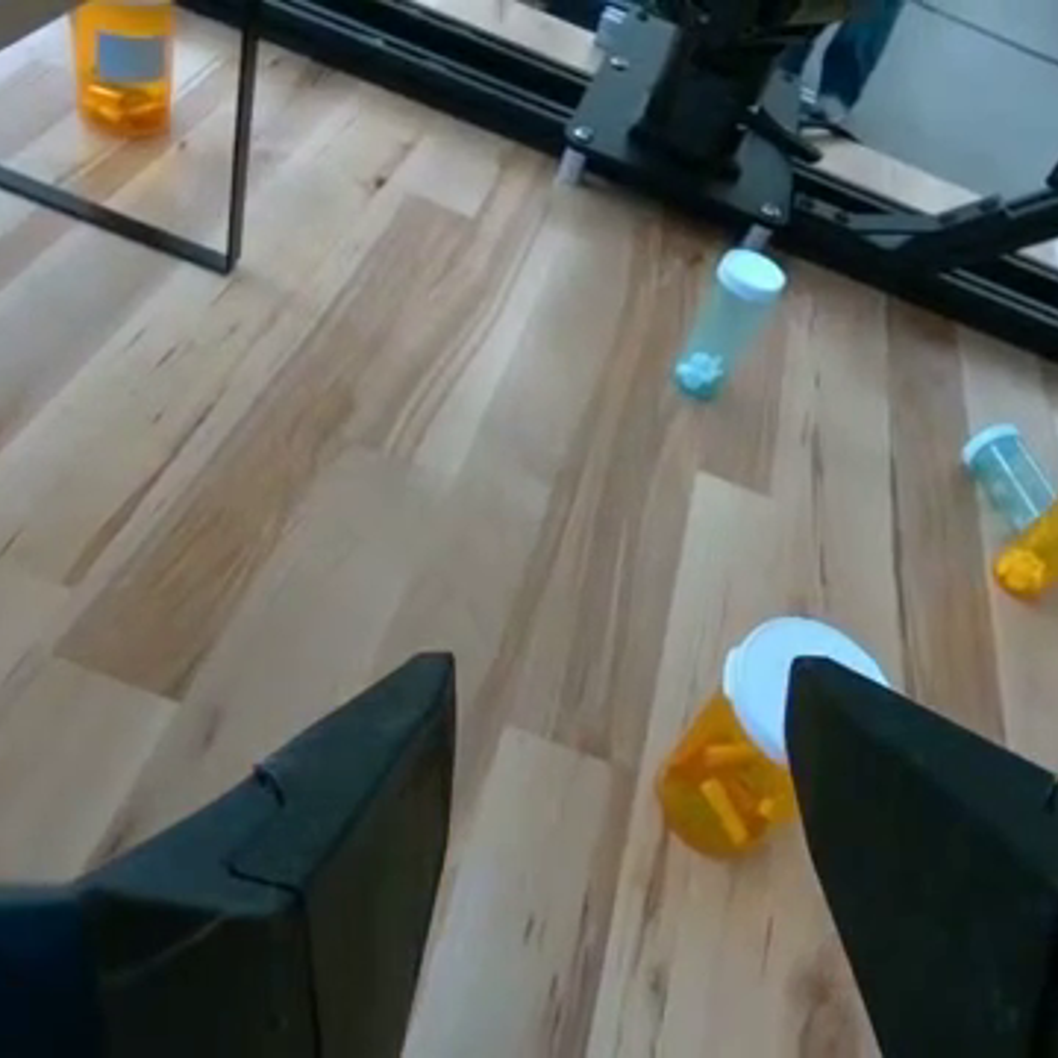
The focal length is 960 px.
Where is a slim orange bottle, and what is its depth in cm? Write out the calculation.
Position in the image: (139, 72)
Endpoints: (77, 69), (171, 69)
Size in the image = 171 - 77 = 94 px
True size ≈ 3.8 cm
Distance from the camera = focal length × true size / size in the image = 960 × 3.8 / 94 = 38.8 cm
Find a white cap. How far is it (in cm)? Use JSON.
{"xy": [759, 709], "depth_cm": 23.9}
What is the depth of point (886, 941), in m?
0.084
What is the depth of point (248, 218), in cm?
41.0
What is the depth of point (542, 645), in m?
0.313
